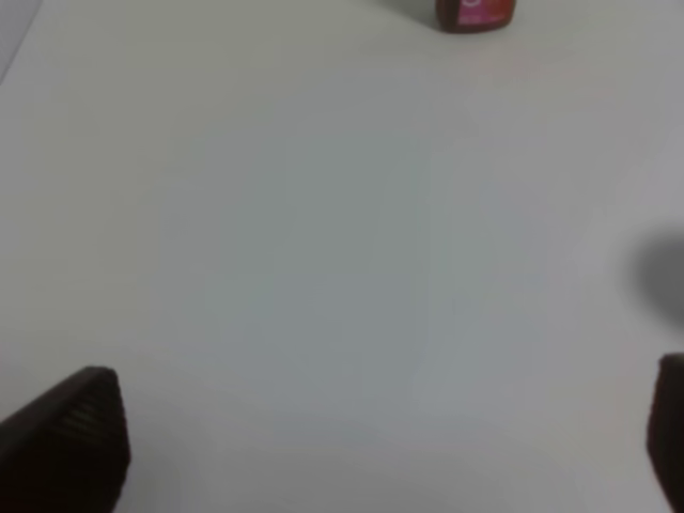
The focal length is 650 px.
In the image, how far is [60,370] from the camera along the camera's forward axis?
0.32m

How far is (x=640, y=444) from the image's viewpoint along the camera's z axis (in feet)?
0.98

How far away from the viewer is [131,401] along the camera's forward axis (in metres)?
0.31
